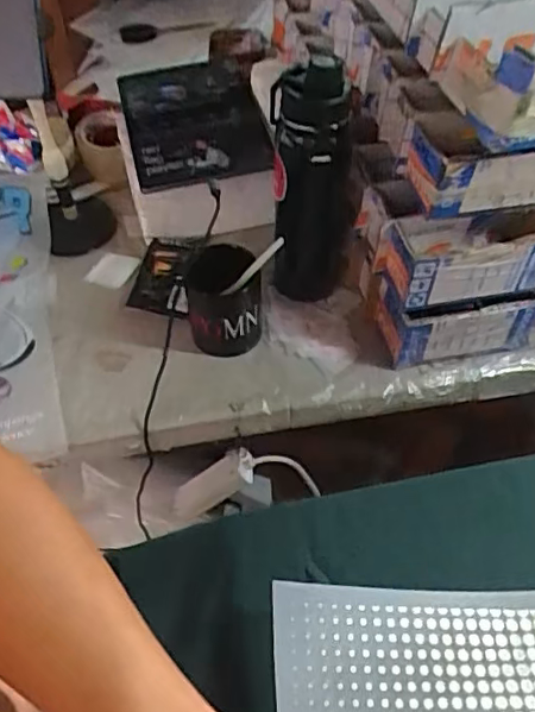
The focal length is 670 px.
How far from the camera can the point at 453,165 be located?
613mm

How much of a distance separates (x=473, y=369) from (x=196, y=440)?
32.0cm

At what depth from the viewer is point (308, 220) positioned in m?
0.763

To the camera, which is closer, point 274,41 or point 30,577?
point 30,577

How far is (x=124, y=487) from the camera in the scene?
3.361ft

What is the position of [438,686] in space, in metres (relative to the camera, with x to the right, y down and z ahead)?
(0.105, 0.203, 0.404)

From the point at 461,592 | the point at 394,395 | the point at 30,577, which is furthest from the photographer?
the point at 394,395

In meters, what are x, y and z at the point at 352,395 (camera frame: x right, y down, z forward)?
(0.093, 0.043, 0.727)

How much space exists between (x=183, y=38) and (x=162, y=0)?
0.262 ft

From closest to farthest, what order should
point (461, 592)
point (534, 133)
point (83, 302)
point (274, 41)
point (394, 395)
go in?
1. point (461, 592)
2. point (534, 133)
3. point (394, 395)
4. point (83, 302)
5. point (274, 41)

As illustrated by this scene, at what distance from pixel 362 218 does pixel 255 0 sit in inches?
28.35

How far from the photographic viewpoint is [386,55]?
2.395 ft

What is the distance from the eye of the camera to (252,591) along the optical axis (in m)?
0.444

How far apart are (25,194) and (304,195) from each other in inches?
14.46

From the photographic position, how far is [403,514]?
1.552 feet

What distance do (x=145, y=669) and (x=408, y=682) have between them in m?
0.167

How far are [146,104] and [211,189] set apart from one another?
19.8cm

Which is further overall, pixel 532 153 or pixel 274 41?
pixel 274 41

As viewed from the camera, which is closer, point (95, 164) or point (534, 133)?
point (534, 133)

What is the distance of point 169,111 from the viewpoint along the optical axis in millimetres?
863

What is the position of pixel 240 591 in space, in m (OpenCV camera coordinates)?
(-0.018, 0.159, 0.446)

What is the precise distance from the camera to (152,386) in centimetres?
74.4

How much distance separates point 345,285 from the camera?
2.712 ft
